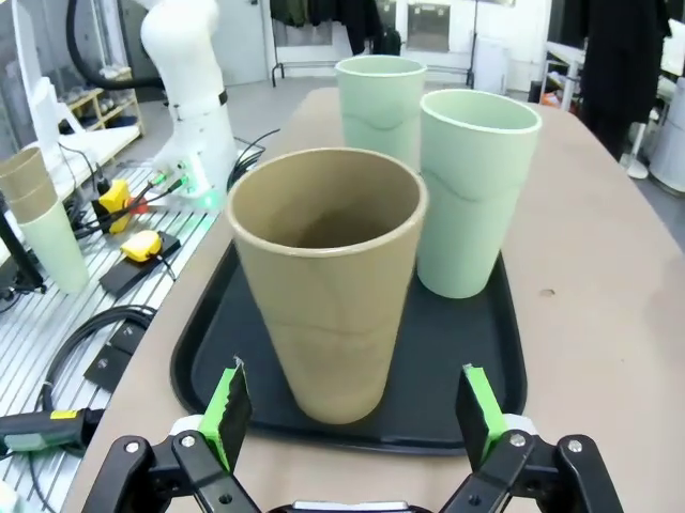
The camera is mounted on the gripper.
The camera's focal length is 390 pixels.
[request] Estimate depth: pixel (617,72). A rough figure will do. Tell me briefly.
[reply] Depth: 139 cm.
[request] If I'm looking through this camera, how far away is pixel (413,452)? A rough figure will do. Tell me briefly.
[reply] 22 cm, roughly.
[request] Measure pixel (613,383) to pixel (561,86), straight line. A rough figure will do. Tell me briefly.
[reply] Roughly 304 cm.
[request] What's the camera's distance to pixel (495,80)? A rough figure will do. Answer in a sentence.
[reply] It's 338 cm away.
